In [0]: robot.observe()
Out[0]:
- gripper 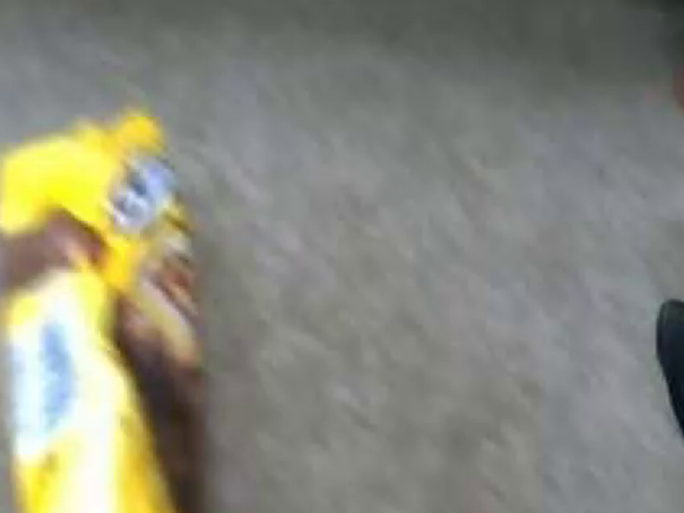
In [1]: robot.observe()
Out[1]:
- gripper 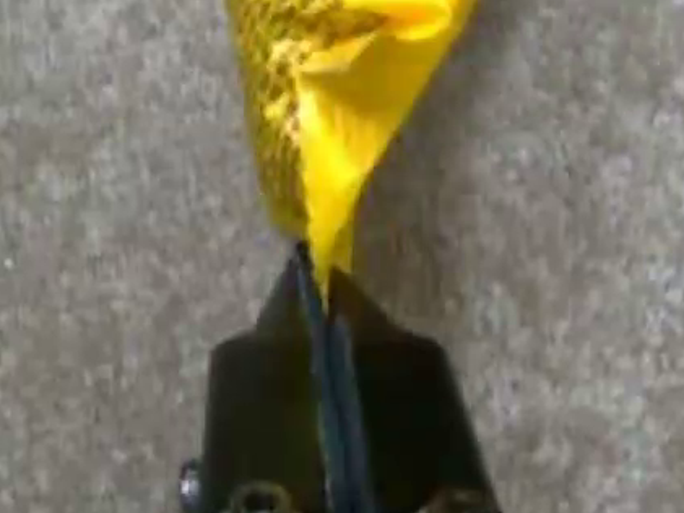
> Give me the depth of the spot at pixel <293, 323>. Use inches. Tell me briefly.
About 4.8 inches from the camera.
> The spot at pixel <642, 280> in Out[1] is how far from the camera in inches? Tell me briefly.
Depth: 6.0 inches.
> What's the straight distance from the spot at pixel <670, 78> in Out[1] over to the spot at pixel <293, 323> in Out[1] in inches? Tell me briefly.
I get 3.7 inches.
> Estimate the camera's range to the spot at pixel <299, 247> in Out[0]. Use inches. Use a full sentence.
The spot at pixel <299, 247> in Out[0] sits about 12.3 inches away.
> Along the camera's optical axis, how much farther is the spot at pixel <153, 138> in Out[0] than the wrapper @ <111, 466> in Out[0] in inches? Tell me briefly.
Looks like 2.7 inches.
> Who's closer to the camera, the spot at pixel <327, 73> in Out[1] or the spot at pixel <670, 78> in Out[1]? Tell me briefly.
That's the spot at pixel <327, 73> in Out[1].
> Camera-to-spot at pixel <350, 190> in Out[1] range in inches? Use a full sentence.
The spot at pixel <350, 190> in Out[1] sits about 5.1 inches away.
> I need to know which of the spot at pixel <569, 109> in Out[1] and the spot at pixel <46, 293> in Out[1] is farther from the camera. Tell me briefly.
the spot at pixel <569, 109> in Out[1]
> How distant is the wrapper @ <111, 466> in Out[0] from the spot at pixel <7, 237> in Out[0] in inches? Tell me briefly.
The distance is about 3.3 inches.
